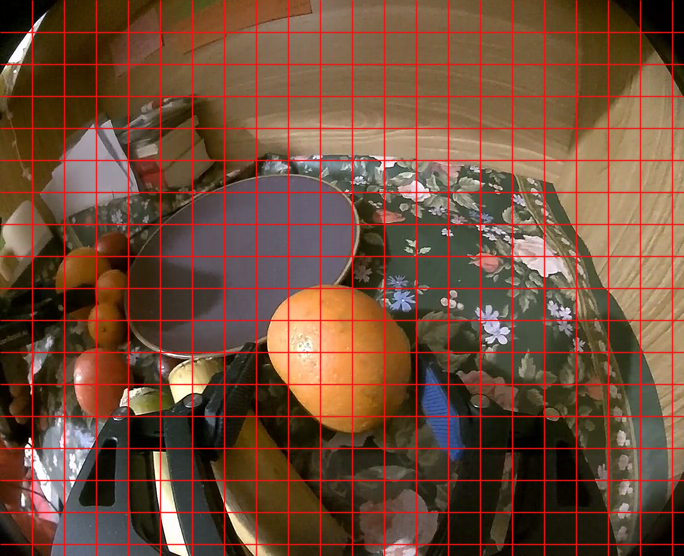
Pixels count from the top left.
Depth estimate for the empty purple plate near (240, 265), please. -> 187 millimeters
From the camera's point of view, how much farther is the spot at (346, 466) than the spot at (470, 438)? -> 42 millimeters
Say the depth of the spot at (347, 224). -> 186 millimeters
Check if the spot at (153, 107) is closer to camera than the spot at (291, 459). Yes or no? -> no
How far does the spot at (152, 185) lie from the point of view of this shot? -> 300 millimeters
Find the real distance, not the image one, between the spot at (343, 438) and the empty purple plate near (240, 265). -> 138 millimeters
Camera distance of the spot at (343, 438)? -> 108 millimeters
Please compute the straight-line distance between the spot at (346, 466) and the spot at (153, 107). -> 502 millimeters
